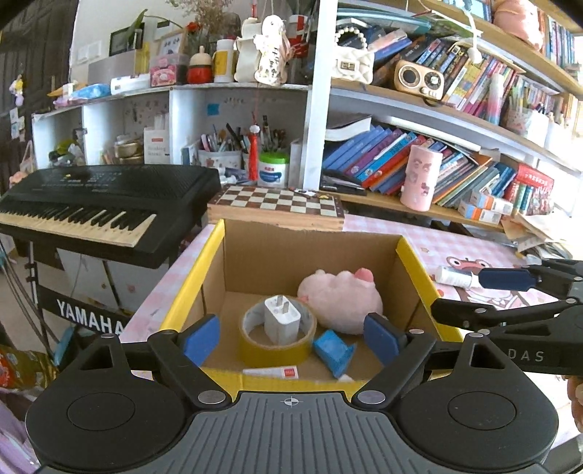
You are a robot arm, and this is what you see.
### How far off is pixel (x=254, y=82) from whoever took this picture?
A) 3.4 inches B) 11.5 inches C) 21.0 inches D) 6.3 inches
C)

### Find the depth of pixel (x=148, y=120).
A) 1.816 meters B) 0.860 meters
B)

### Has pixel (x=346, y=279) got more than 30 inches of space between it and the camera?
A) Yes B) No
B)

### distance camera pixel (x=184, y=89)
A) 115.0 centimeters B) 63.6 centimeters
B)

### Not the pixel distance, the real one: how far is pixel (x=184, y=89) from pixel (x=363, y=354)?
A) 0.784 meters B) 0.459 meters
A)

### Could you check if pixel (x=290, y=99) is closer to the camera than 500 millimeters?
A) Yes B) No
B)

